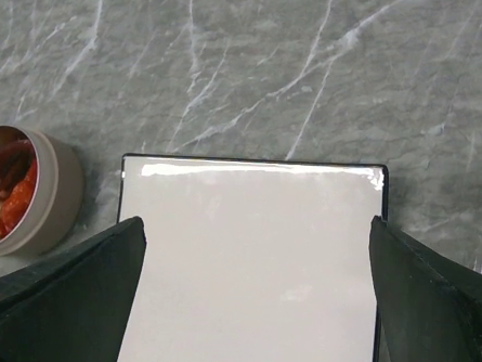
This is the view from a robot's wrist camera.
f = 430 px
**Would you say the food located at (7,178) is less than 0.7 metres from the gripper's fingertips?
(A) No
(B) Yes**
(B)

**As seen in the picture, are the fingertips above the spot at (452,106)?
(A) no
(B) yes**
(A)

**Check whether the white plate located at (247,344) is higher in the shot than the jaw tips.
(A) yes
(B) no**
(B)

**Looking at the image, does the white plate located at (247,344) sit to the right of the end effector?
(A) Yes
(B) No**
(B)

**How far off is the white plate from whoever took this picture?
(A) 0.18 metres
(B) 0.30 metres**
(B)

